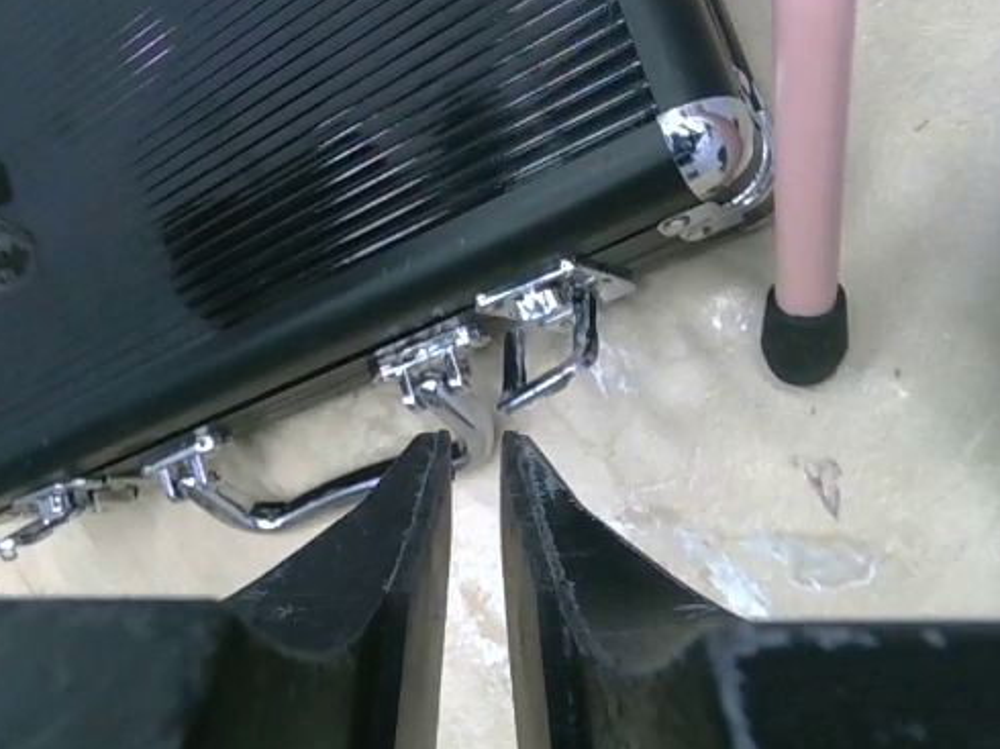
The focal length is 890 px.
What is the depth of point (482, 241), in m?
0.194
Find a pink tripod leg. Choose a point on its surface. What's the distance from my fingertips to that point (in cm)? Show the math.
Where the fingertips would meet: pixel (466, 502), depth ~ 14.8 cm
Pink tripod leg: pixel (807, 362), depth ~ 20.7 cm
Forward = object depth - fingertip depth = 20.7 - 14.8 = 5.9 cm
Right of the fingertips ~ 7.9 cm
Down from the fingertips ~ -2.2 cm
Distance = sqrt(forward**2 + right**2 + down**2) = sqrt(5.9**2 + 7.9**2 + (-2.2)**2) = 10.1 cm
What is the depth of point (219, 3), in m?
0.236
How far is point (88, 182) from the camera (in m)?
0.258
